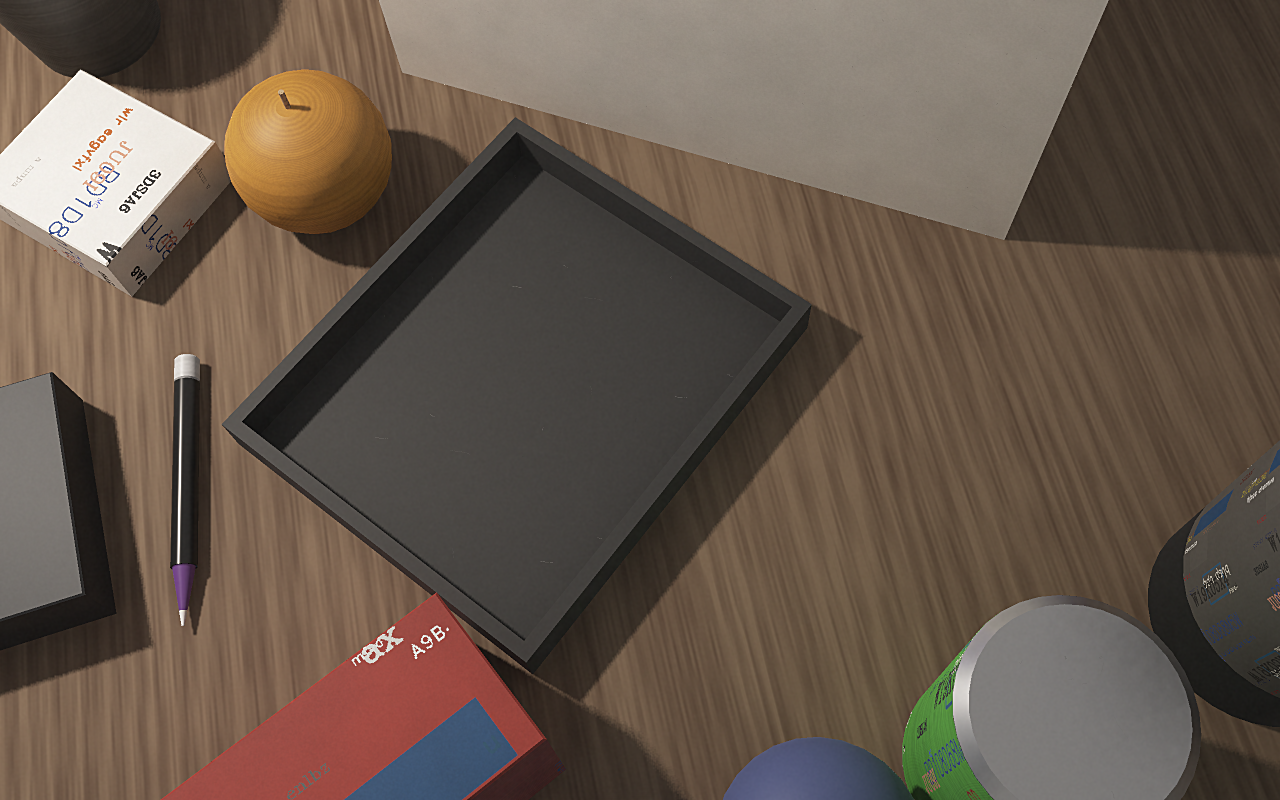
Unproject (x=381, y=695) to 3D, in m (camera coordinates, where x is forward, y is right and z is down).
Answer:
(0.428, -0.087, 0.100)

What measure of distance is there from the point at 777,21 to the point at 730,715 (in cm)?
27.2

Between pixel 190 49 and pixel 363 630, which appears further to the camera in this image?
pixel 190 49

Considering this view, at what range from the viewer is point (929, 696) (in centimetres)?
44.2

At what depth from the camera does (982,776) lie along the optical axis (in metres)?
0.378

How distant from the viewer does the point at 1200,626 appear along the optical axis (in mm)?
459

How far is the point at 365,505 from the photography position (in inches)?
20.89

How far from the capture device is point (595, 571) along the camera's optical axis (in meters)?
0.496

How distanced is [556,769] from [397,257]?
0.230 m

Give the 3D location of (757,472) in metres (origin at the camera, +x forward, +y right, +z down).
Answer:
(0.533, 0.049, 0.030)

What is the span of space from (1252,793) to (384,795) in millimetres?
319

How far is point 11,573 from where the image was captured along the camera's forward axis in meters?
0.495

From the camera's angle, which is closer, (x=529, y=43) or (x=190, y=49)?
(x=529, y=43)

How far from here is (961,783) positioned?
15.63 inches

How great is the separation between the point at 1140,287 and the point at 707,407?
0.659 ft

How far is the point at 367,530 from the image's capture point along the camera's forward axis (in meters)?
0.506

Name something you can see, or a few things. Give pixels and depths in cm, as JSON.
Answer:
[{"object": "tray", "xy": [521, 387], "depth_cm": 55.0}, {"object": "box", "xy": [108, 181], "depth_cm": 57.0}]

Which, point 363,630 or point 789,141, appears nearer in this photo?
point 363,630
